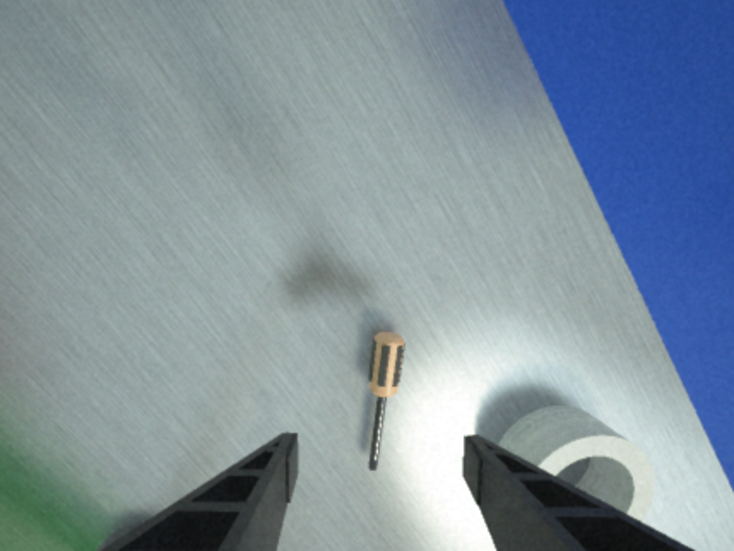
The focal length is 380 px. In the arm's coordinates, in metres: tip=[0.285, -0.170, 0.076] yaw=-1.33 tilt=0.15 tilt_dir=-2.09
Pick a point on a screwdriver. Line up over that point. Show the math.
Screwdriver: at (384, 382)
Going straight down, the gripper lands at: (347, 339)
Gap right in the picture ≈ 0.024 m
Gap up in the picture ≈ -0.027 m
Picture right, in the arm's axes = (cos(yaw), sin(yaw)) = (cos(-1.33), sin(-1.33)) = (0.238, -0.971)
Picture up, in the arm's axes = (-sin(yaw), cos(yaw)) = (0.971, 0.238)
Move = gap right × picture right + gap up × picture up = 0.024 × (0.238, -0.971) + (-0.027) × (0.971, 0.238) = (-0.021, -0.030) m
Goal = tip + move = (0.285, -0.170) + (-0.021, -0.030) = (0.264, -0.200) m
Distance to move = √((-0.021)² + (-0.030)²) = 0.037 m
Lined up before the move (within 0.02 m)? 0.037 ≥ 0.02, so no
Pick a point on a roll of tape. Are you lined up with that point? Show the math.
Roll of tape: at (582, 437)
Going straight down, the gripper lands at: (347, 339)
Gap right in the picture ≈ 0.172 m
Gap up in the picture ≈ -0.066 m
Picture right, in the arm's axes = (cos(yaw), sin(yaw)) = (cos(-1.33), sin(-1.33)) = (0.238, -0.971)
Picture up, in the arm's axes = (-sin(yaw), cos(yaw)) = (0.971, 0.238)
Move = gap right × picture right + gap up × picture up = 0.172 × (0.238, -0.971) + (-0.066) × (0.971, 0.238) = (-0.023, -0.183) m
Goal = tip + move = (0.285, -0.170) + (-0.023, -0.183) = (0.262, -0.353) m
Distance to move = √((-0.023)² + (-0.183)²) = 0.184 m
Lined up (within 0.02 m)? 0.184 ≥ 0.02, so no
